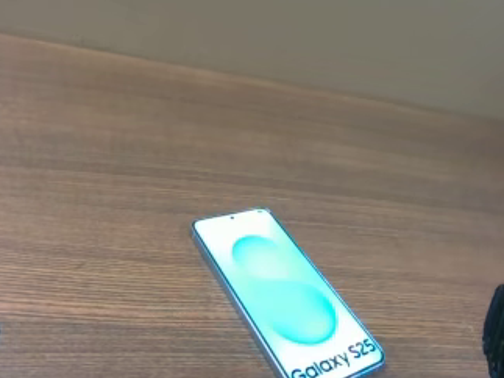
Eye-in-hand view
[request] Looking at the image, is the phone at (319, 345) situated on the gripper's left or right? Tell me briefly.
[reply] Confirmed: right.
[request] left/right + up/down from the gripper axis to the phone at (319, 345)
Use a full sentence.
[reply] The gripper should go 0.043 meters to the right and 0.179 meters down.
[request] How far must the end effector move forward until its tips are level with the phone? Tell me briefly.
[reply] 0.146 meters.
